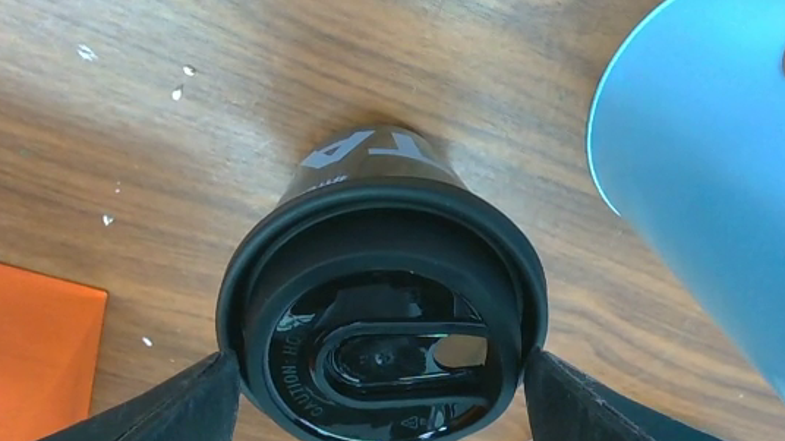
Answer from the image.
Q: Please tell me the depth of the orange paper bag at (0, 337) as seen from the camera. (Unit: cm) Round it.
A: roughly 22cm
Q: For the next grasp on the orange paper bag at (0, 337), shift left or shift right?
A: left
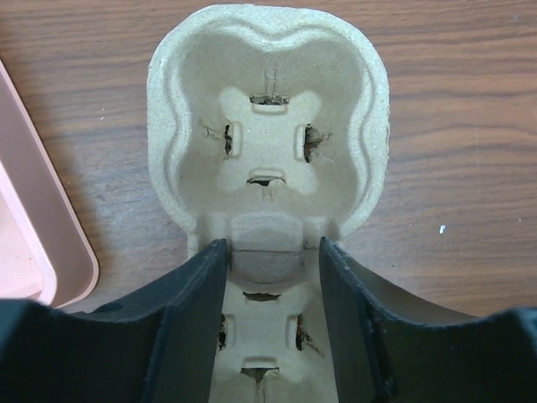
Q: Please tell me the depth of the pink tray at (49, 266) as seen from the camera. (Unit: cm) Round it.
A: roughly 17cm
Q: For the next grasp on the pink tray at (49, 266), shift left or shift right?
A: left
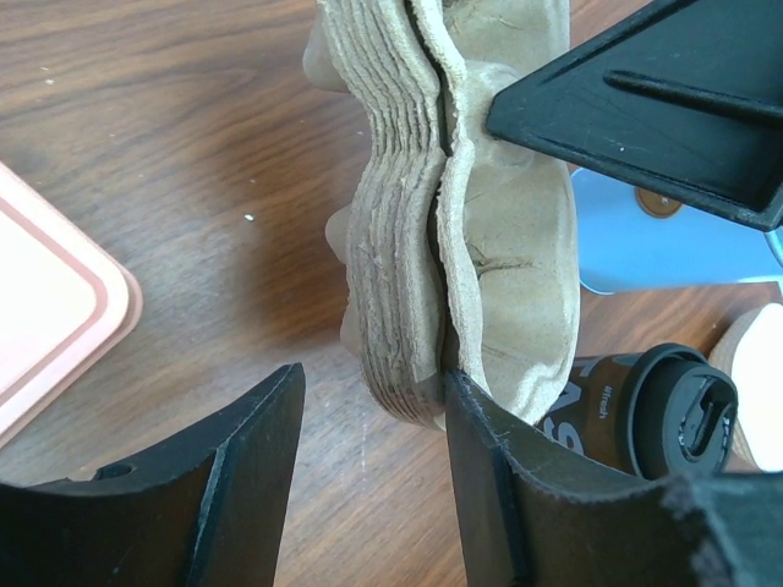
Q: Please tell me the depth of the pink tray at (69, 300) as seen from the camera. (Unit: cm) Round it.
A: roughly 20cm
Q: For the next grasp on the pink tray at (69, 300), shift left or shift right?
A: left
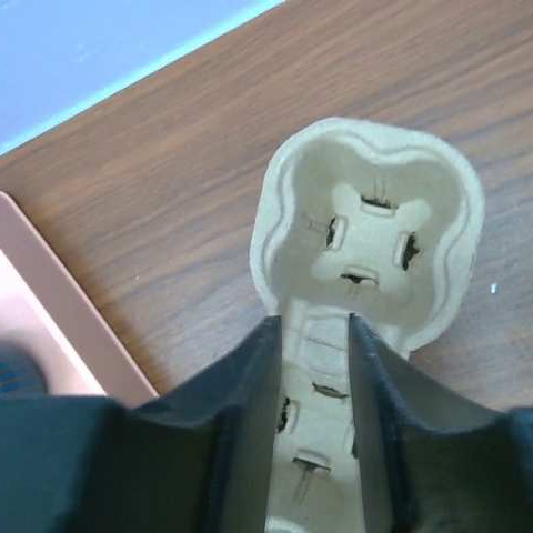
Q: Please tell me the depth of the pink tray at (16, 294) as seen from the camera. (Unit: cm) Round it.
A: roughly 31cm
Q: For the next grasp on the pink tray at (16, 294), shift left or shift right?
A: left
